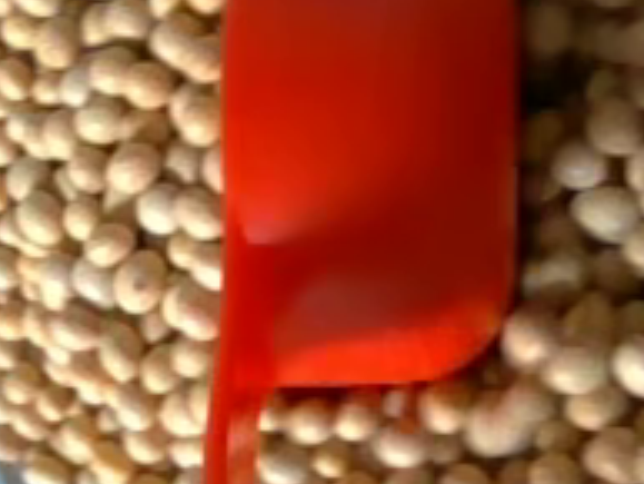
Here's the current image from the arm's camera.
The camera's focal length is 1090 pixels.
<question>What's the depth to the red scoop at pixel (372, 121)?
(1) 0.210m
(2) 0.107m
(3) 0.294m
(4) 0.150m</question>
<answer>(2)</answer>
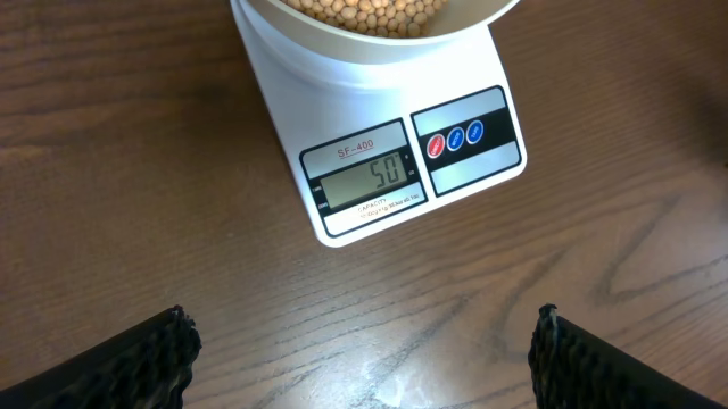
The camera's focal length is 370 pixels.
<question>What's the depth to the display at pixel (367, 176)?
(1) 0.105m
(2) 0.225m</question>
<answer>(2)</answer>
